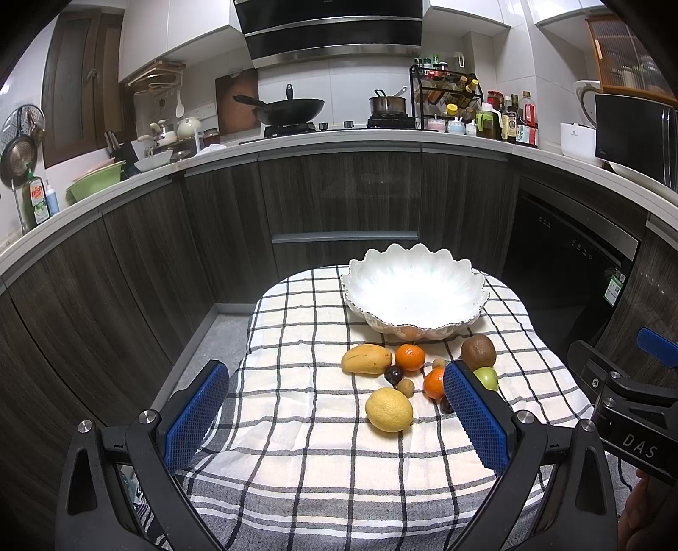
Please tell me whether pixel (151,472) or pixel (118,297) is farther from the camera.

Pixel (118,297)

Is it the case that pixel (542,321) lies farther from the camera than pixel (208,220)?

No

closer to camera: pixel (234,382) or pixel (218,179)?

Pixel (234,382)

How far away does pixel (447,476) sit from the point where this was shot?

231 mm

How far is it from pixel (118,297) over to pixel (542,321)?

1423 mm

